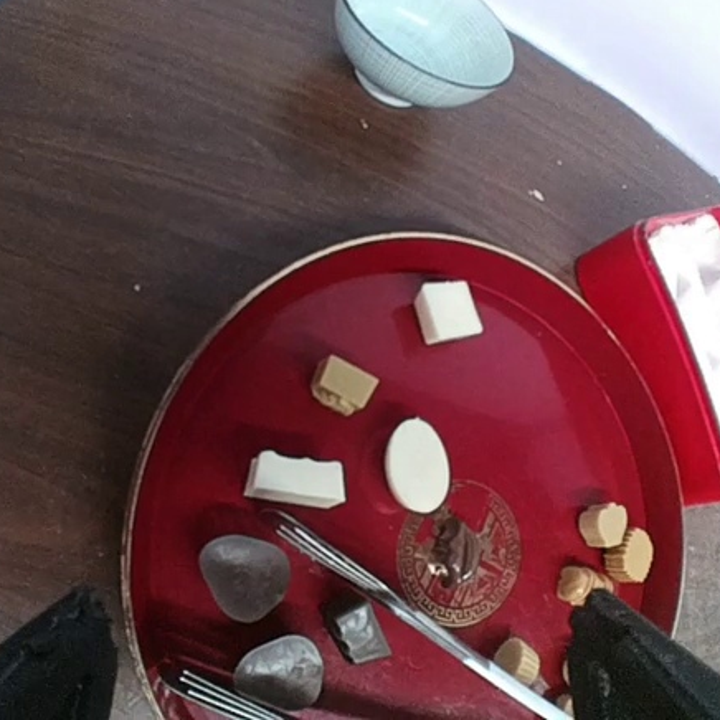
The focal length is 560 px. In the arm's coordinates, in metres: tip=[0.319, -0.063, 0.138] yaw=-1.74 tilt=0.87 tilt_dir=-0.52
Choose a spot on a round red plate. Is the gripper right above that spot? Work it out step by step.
Round red plate: pixel (540, 407)
Where the gripper would land: (228, 586)
Gap right in the image ≈ 0.166 m
Gap up in the image ≈ 0.087 m
Image right, in the arm's axes = (cos(yaw), sin(yaw)) = (cos(-1.74), sin(-1.74)) = (-0.168, -0.986)
Image up, in the arm's axes = (-sin(yaw), cos(yaw)) = (0.986, -0.168)
Move = gap right × image right + gap up × image up = 0.166 × (-0.168, -0.986) + 0.087 × (0.986, -0.168) = (0.058, -0.178) m
Target = tip + move = (0.319, -0.063) + (0.058, -0.178) = (0.377, -0.241) m
Length of the move = √(0.058² + (-0.178)²) = 0.187 m
Lined up (within 0.02 m)? 0.187 ≥ 0.02, so no
